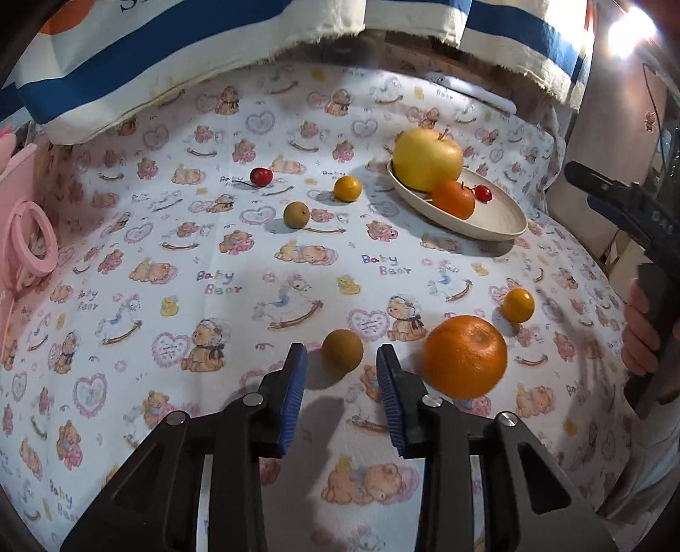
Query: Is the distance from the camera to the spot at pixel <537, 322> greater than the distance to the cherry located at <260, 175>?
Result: nope
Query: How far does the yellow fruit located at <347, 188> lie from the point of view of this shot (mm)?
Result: around 255mm
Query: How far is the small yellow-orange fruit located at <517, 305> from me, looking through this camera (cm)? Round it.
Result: around 17cm
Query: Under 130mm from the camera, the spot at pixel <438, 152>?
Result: nope
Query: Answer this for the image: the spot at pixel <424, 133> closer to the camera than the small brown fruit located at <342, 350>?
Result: nope
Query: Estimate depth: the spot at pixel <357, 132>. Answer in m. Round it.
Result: around 0.30m
